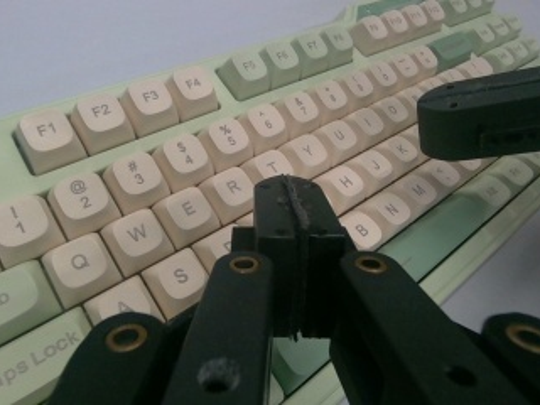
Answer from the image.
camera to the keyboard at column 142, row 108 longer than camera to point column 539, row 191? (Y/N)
N
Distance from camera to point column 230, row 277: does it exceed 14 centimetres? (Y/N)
N
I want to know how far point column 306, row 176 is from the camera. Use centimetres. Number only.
15.0
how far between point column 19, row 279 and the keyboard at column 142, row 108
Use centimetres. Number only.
6.9
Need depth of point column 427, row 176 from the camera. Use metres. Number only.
0.165
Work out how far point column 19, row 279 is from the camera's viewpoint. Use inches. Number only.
3.8
